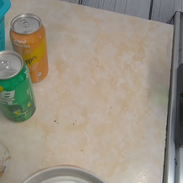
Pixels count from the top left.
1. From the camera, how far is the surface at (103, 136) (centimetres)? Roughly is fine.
31
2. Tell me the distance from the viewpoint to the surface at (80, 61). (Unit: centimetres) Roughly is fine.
42
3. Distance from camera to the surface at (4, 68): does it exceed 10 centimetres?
yes
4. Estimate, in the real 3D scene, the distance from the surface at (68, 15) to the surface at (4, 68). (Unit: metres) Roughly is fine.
0.35
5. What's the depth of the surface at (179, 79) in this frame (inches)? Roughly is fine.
16
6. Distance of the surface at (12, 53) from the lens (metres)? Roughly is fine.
0.24
